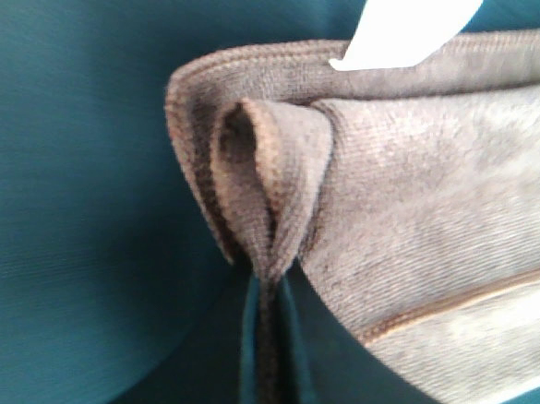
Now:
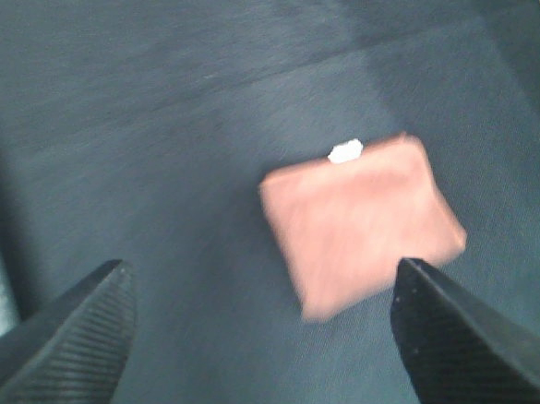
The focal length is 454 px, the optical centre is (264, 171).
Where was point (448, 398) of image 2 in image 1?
on the gripper
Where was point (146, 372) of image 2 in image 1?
out of view
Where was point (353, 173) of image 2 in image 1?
out of view
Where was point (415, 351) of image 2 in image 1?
on the gripper
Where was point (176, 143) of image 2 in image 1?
out of view
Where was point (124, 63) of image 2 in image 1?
out of view
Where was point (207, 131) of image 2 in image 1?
out of view
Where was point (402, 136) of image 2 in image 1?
out of view
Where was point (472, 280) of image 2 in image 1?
out of view
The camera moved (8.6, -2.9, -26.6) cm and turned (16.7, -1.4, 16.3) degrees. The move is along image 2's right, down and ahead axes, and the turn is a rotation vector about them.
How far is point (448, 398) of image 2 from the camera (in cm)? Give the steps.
In image 1: it moves with the camera, so can't triangulate
Estimated depth ≈ 9.2 cm
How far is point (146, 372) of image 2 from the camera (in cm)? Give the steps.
In image 1: out of view, so can't triangulate
Estimated depth ≈ 40.2 cm
